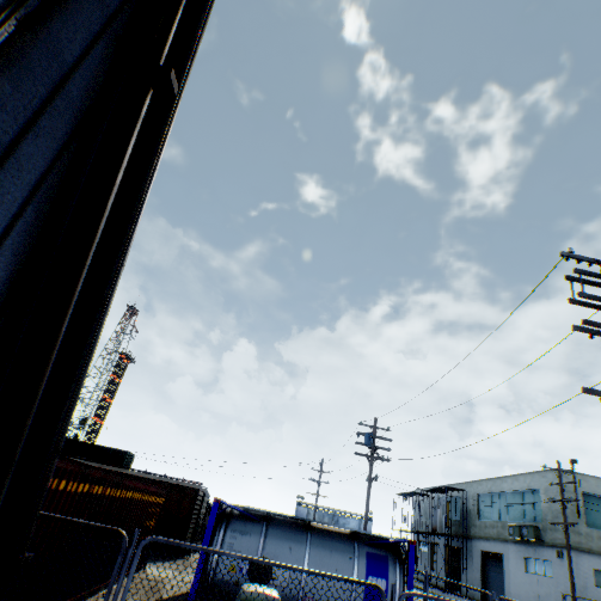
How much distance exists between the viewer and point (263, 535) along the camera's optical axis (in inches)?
466

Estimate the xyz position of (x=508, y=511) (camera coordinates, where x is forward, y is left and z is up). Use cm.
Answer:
(3132, -1765, -1814)

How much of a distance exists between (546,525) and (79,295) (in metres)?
34.7

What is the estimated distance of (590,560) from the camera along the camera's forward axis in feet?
80.6

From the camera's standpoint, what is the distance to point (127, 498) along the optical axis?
10877 millimetres

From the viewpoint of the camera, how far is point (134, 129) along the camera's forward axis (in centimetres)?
409

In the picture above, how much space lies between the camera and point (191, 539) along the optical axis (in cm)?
2210

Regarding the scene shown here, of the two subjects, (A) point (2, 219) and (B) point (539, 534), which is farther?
(B) point (539, 534)

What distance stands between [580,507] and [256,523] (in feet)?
86.8

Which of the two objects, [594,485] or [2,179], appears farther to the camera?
[594,485]

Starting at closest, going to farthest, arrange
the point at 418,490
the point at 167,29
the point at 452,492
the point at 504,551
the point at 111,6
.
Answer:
the point at 111,6
the point at 167,29
the point at 504,551
the point at 452,492
the point at 418,490

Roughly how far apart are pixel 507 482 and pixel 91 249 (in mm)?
38436

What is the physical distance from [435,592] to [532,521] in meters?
10.4

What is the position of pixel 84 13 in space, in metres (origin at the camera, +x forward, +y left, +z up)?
(3.20, 1.71, 2.24)

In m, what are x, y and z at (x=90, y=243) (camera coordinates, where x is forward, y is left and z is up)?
(3.67, 2.01, 0.52)

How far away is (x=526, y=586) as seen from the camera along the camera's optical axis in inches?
1068

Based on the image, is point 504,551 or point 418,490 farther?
point 418,490

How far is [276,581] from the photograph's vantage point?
1119 centimetres

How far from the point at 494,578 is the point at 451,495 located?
341 inches

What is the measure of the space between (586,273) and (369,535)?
10582mm

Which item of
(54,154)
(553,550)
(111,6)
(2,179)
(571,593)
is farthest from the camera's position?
(553,550)

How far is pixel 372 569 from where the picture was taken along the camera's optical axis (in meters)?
11.7

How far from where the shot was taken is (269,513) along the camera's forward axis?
12.8 metres
